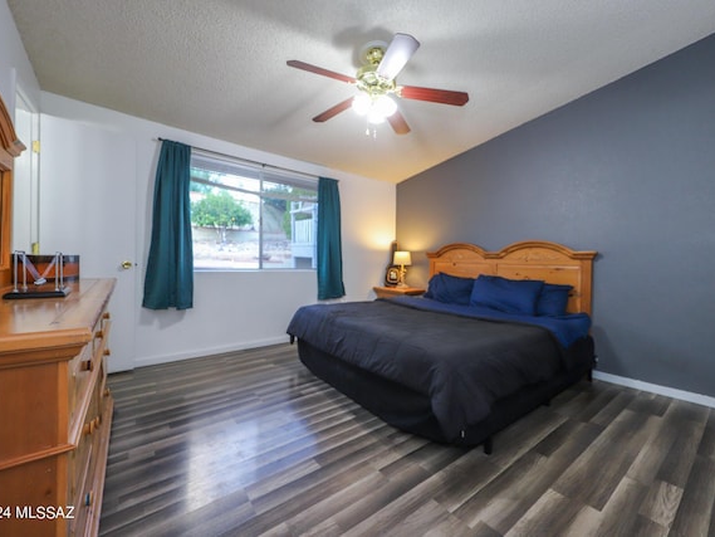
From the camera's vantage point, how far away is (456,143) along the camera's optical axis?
390 cm

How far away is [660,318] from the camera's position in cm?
257

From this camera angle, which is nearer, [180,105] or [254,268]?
[180,105]

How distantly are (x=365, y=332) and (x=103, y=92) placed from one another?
2.98 m

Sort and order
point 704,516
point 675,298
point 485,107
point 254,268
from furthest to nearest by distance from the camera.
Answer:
point 254,268
point 485,107
point 675,298
point 704,516

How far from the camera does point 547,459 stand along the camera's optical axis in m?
1.70

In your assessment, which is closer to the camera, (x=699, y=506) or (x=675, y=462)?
(x=699, y=506)

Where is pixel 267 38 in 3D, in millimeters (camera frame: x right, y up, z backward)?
(-632, 1616, -2206)

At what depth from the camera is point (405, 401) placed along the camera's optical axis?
1909mm

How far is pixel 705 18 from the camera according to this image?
223 centimetres

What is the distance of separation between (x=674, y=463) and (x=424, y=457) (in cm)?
137

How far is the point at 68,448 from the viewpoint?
714 millimetres

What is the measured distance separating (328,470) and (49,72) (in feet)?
11.4

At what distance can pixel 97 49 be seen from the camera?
2244 mm

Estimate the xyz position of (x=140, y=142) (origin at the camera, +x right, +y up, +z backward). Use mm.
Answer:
(-2116, 1225, -3102)

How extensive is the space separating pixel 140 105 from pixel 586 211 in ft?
14.3

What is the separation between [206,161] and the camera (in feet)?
11.5

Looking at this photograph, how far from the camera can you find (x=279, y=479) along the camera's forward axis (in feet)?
5.13

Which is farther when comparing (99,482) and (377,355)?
(377,355)

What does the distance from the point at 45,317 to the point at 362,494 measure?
4.61 feet

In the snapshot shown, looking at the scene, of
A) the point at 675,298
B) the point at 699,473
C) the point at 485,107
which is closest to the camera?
the point at 699,473

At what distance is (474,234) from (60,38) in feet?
13.5

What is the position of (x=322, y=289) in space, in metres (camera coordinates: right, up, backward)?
(-0.47, -0.30, -4.28)
